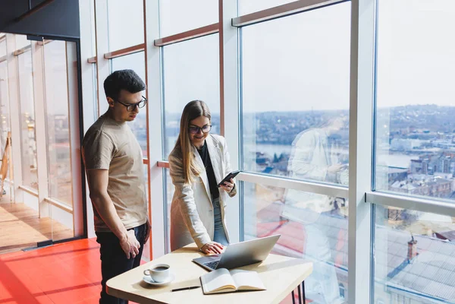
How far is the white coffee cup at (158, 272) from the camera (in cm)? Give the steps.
Edges: (144, 273), (170, 273)
Actual size across the line of sight ≈ 11.3 cm
Apparent size = 170 − 144 = 26 px
Focal length ≈ 410 px
Depth = focal length × actual size ÷ apparent size = 410 × 11.3 ÷ 26 = 178.2 cm
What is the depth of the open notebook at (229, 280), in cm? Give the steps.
Edges: (200, 283), (261, 278)
Actual size across the line of sight ≈ 26.2 cm
Apparent size = √((261 − 200)² + (283 − 278)²) = 61 px
Depth = focal length × actual size ÷ apparent size = 410 × 26.2 ÷ 61 = 176.1 cm
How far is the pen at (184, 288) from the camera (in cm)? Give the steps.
Edges: (171, 290), (200, 286)
Actual size across the line of sight ≈ 12.4 cm
Apparent size = √((200 − 171)² + (290 − 286)²) = 29 px
Depth = focal length × actual size ÷ apparent size = 410 × 12.4 ÷ 29 = 175.3 cm
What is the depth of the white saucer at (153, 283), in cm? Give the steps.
Edges: (142, 280), (173, 280)
Actual size across the line of sight ≈ 13.5 cm
Apparent size = 173 − 142 = 31 px
Depth = focal length × actual size ÷ apparent size = 410 × 13.5 ÷ 31 = 178.5 cm
